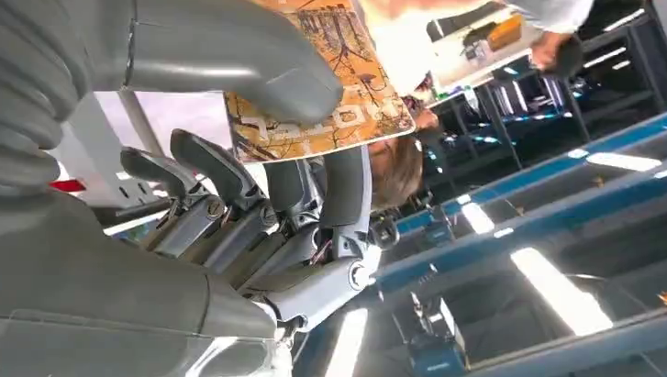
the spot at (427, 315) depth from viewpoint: 213 cm
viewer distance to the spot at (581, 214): 345 cm
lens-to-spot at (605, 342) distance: 203 cm
